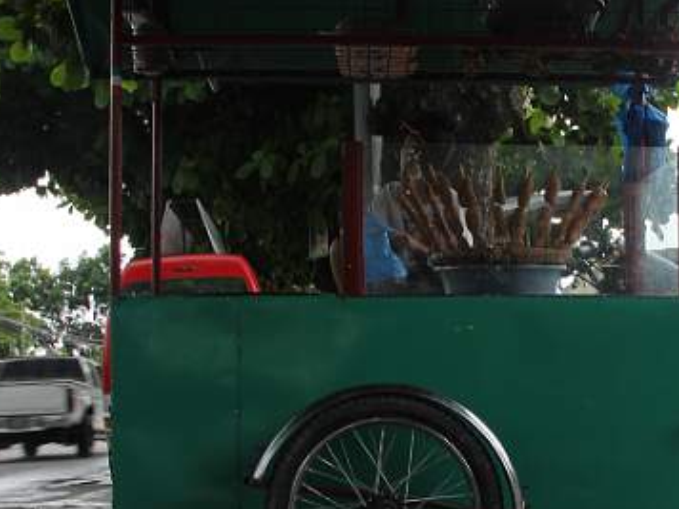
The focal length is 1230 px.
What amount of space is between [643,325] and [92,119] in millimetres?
10059

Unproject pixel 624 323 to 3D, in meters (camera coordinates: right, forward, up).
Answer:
(0.93, 3.92, -0.22)

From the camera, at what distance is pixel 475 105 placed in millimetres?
5389

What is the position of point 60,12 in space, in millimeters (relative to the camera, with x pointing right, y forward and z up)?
(-1497, 6785, 1307)

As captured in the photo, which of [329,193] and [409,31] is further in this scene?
[329,193]

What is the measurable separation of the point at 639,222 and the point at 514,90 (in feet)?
6.07

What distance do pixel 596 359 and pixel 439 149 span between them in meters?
0.88

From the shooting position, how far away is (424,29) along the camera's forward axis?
461 cm

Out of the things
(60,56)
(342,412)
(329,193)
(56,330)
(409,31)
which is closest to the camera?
(342,412)

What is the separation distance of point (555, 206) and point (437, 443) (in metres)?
0.95

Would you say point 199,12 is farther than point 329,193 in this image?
No

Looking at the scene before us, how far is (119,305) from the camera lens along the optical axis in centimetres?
393

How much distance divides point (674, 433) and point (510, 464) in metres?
0.64

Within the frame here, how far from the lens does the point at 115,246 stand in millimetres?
4101

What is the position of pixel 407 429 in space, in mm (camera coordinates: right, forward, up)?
(208, 3745, -535)

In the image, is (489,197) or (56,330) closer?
(489,197)

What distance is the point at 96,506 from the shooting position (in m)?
10.5

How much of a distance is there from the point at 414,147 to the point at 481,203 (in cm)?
30

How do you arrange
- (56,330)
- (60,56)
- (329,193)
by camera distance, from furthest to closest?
(56,330) > (329,193) > (60,56)

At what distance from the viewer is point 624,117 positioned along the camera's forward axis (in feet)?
14.4

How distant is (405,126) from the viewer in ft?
15.4

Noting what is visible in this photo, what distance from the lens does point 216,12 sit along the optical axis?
486 centimetres

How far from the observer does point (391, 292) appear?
13.1 ft
